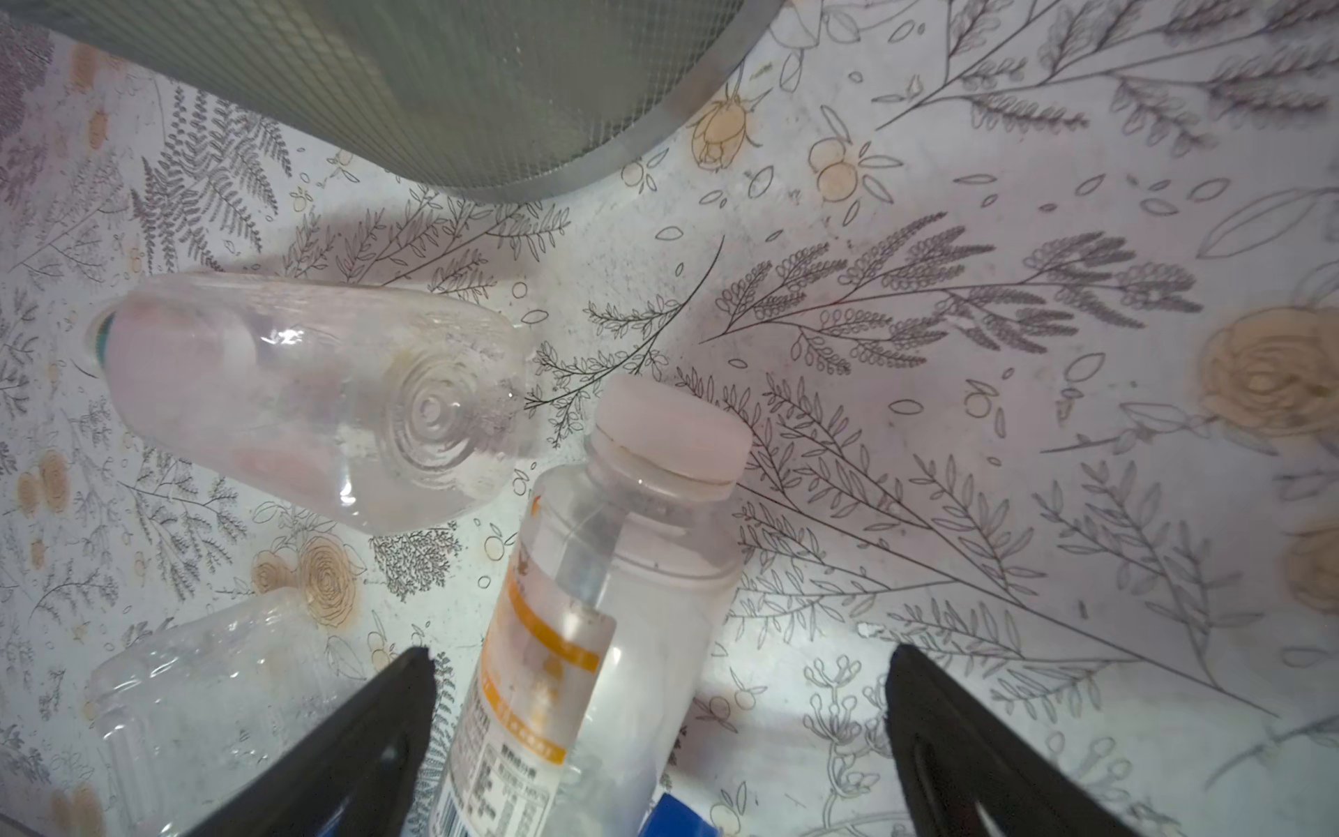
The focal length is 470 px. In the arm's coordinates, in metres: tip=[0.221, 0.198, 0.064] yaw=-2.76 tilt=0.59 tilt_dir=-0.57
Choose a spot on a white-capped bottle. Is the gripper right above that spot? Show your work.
White-capped bottle: at (615, 580)
Spot straight below the gripper: (730, 585)
Gap right in the picture ≈ -0.013 m
Gap up in the picture ≈ 0.017 m
Picture right, in the arm's axes = (cos(yaw), sin(yaw)) = (cos(-2.76), sin(-2.76)) = (-0.928, -0.372)
Picture up, in the arm's axes = (-sin(yaw), cos(yaw)) = (0.372, -0.928)
Move = gap right × picture right + gap up × picture up = -0.013 × (-0.928, -0.372) + 0.017 × (0.372, -0.928) = (0.018, -0.011) m
Target = tip + move = (0.221, 0.198) + (0.018, -0.011) = (0.239, 0.187) m
Length of the move = √(0.018² + (-0.011)²) = 0.021 m
Lined up (within 0.02 m)? 0.021 ≥ 0.02, so no
